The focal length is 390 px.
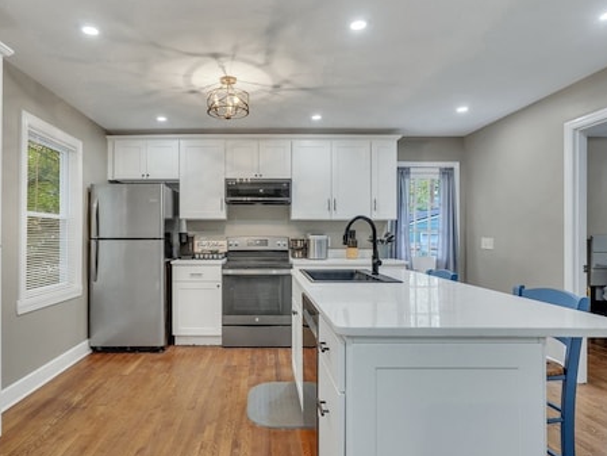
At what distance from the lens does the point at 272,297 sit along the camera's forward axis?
13.4ft

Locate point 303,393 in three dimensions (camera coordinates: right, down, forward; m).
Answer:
(-0.01, 0.99, 2.31)

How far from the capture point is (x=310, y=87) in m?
3.16

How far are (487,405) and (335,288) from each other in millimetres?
838

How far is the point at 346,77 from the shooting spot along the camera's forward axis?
3007 millimetres

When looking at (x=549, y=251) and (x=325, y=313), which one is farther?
(x=549, y=251)

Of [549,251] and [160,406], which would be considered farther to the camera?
[549,251]

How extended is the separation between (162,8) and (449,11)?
1.52 m

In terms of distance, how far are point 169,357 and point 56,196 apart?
1850 mm

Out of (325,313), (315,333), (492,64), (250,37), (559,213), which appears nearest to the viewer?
(325,313)

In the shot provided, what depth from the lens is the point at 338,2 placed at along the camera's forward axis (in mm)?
2014

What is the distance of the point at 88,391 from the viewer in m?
2.75

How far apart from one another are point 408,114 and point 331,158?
37.1 inches

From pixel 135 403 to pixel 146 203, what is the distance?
1.95 metres

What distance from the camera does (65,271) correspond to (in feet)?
11.1

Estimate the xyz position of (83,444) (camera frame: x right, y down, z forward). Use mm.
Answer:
(-1257, 1233, 2050)

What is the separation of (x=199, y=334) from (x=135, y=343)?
66 cm

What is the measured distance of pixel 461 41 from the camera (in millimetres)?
2535

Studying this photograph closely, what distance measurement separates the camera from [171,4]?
193cm

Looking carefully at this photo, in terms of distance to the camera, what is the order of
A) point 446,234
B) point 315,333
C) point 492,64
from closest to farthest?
point 315,333, point 492,64, point 446,234

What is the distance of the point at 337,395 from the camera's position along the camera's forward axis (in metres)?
1.26

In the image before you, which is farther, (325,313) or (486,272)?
(486,272)

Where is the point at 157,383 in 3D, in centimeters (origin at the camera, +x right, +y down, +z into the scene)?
(-118, 125, 296)
